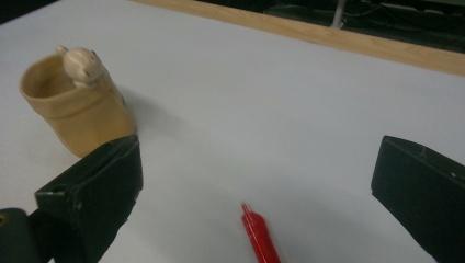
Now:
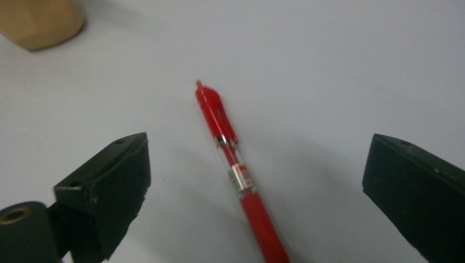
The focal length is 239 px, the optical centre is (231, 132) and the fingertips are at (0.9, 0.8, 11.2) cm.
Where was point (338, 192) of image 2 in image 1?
out of view
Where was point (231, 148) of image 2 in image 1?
out of view
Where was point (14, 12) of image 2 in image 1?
[83, 135]
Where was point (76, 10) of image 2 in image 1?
[129, 123]
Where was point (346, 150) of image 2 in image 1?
out of view
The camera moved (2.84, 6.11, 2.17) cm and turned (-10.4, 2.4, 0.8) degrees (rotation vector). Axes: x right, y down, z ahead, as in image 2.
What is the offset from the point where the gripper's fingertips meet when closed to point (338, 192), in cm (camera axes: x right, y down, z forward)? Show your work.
Same point in image 1: out of view, so can't triangulate
Depth ≈ 14.6 cm
Right of the camera = (x - centre x) × depth / focal length = (338 - 231) × 14.6 / 239 = 6.5 cm
Down from the camera = (y - centre y) × depth / focal length = (192 - 132) × 14.6 / 239 = 3.7 cm
Offset = (right, down, depth) - fingertips = (6.5, 3.7, 14.6) - (0.9, 0.8, 11.2) = (5.6, 2.9, 3.4) cm
Between the fingers? no
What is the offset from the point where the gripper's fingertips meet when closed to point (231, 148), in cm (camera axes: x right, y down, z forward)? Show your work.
Same point in image 1: out of view, so can't triangulate
Depth ≈ 15.4 cm
Right of the camera = (x - centre x) × depth / focal length = (231 - 231) × 15.4 / 239 = 0.0 cm
Down from the camera = (y - centre y) × depth / focal length = (148 - 132) × 15.4 / 239 = 1.0 cm
Offset = (right, down, depth) - fingertips = (0.0, 1.0, 15.4) - (0.9, 0.8, 11.2) = (-0.9, 0.2, 4.2) cm
Between the fingers? no
